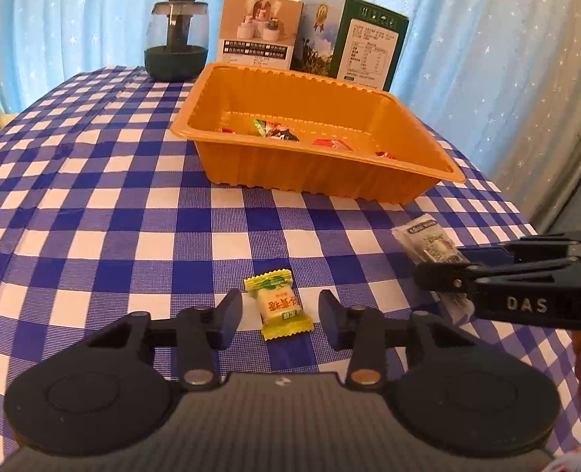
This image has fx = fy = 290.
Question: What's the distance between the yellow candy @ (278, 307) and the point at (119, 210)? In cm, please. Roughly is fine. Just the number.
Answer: 15

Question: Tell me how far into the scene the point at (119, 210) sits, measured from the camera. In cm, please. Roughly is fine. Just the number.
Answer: 21

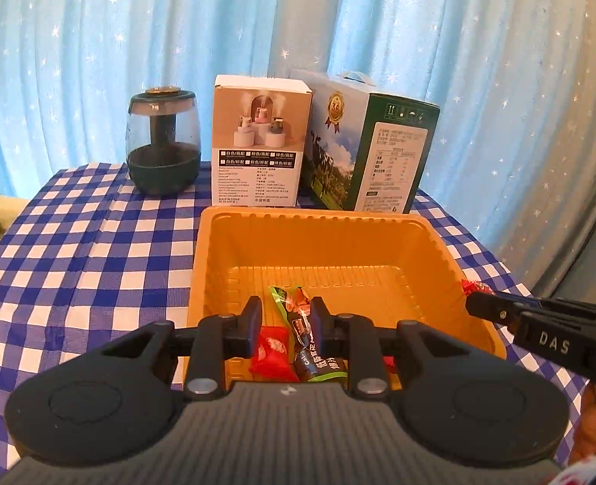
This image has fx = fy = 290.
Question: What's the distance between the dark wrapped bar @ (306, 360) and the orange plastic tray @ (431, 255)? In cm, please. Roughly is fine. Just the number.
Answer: 20

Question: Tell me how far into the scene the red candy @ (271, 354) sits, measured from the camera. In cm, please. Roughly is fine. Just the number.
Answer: 22

